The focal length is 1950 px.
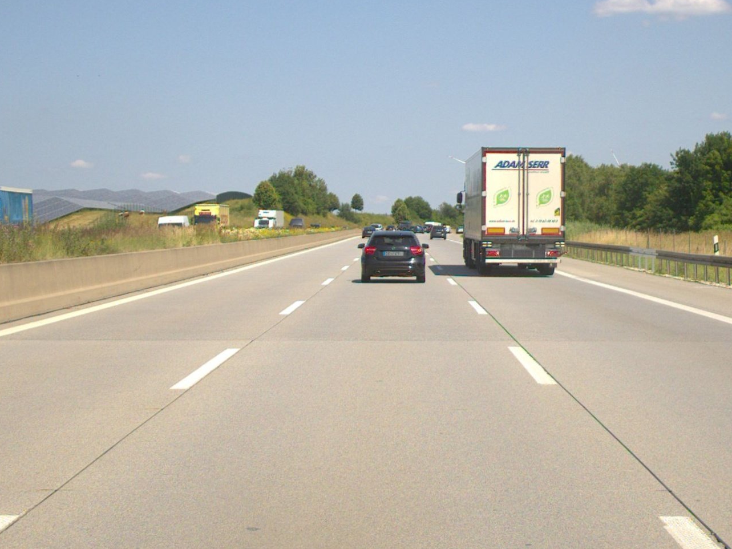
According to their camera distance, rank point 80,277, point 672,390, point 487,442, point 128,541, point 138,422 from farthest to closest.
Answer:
point 80,277, point 672,390, point 138,422, point 487,442, point 128,541

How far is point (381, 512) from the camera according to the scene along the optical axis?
35.0ft

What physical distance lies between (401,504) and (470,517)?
61 centimetres

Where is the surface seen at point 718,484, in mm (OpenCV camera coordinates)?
(2128, 1259, 11780)

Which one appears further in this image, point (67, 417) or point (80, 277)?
point (80, 277)

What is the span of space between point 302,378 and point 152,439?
19.1 feet

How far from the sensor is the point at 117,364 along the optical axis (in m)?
21.8

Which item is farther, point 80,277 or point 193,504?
point 80,277

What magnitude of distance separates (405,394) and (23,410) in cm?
369

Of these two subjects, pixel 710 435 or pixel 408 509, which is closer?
pixel 408 509

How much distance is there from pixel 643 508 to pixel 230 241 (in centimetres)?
5777

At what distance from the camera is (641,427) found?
15.1 meters

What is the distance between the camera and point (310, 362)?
2223 centimetres

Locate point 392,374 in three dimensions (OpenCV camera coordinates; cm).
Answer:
(27, 103, 2032)

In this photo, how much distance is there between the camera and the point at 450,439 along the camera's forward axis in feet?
46.7

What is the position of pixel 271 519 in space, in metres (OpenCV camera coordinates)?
(-0.50, 1.29, 10.36)

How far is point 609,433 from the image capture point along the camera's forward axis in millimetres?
14561

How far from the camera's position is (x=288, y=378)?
20.0m

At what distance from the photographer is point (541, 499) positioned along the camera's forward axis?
11104 mm

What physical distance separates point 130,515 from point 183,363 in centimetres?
1145

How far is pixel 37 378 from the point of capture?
1989cm

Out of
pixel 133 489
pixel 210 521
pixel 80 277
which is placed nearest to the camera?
pixel 210 521

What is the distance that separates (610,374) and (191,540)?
11.2 metres
